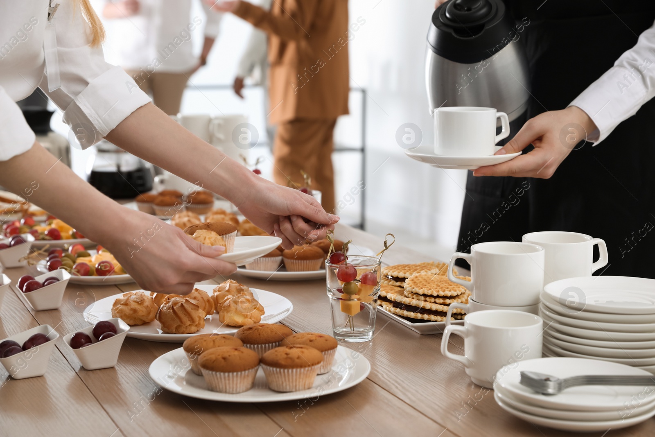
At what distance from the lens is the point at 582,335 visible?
32.5 inches

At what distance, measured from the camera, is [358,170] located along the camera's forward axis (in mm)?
5672

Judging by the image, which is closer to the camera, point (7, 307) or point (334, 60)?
point (7, 307)

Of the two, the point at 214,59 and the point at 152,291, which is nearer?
the point at 152,291

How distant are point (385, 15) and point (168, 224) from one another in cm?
466

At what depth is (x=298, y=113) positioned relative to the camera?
3.65 metres

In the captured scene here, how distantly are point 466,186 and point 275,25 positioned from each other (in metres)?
2.12

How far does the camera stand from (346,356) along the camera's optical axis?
3.02ft

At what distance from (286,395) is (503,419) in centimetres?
27

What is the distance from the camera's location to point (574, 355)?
2.72ft

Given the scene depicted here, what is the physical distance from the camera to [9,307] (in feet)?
4.01

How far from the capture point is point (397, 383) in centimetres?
86

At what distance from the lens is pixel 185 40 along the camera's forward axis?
349cm

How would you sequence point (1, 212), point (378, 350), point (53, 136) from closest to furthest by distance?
point (378, 350) → point (1, 212) → point (53, 136)

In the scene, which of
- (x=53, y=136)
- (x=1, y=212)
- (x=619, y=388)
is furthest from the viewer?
(x=53, y=136)

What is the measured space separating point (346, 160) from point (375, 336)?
4.91 m

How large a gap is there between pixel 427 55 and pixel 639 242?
647 mm

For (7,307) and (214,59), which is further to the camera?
(214,59)

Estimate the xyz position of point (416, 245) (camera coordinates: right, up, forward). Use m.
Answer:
(0.66, -0.20, 4.62)

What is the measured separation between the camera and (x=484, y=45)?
50.3 inches

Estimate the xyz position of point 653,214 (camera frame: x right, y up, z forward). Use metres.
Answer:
(0.74, 0.01, 1.41)

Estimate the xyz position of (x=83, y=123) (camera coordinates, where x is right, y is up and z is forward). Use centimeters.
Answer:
(-44, 17, 111)

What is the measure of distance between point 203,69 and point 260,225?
4.34 m
